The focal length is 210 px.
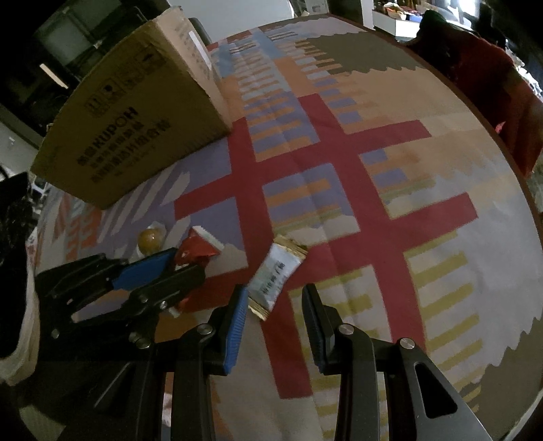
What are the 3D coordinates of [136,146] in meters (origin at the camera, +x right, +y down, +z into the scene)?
(-0.142, -0.090, 0.167)

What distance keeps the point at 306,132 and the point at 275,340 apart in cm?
17.7

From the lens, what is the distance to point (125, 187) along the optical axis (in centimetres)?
21.5

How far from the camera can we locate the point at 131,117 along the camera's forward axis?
135 millimetres

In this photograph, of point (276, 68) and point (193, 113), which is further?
point (276, 68)

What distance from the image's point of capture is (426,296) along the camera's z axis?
0.370 feet

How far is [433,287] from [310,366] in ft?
0.336

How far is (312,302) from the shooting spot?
0.323 feet

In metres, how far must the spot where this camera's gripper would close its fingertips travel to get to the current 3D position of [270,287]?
0.008

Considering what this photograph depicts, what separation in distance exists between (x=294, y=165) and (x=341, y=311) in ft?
0.396

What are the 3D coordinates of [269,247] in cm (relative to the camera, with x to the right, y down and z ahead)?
(-0.4, 1.0, 15.4)

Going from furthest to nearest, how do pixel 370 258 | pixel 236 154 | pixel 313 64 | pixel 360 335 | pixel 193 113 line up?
pixel 313 64
pixel 236 154
pixel 193 113
pixel 370 258
pixel 360 335

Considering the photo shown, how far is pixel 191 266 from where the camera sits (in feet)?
0.419

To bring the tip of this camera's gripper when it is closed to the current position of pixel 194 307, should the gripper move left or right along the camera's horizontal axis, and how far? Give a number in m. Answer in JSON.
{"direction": "left", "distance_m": 0.067}

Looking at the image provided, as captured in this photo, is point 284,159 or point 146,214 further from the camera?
point 146,214

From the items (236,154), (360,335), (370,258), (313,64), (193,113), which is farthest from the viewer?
(313,64)

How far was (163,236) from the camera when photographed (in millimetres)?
185

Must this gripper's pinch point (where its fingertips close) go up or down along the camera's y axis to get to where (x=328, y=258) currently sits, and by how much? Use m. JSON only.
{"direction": "up", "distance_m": 0.020}

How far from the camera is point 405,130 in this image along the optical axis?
0.496 feet

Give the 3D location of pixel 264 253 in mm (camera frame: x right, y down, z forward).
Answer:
(-8, 14, 154)

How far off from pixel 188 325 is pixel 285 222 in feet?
0.384

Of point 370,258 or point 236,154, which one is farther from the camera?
point 236,154

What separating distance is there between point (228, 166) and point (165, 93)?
94 millimetres

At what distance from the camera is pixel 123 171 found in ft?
0.620

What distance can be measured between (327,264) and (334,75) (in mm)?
227

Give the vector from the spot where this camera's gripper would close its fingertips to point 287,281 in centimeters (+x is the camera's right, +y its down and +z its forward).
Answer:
(0.8, -0.3, 1.4)

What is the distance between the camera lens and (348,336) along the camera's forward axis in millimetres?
72
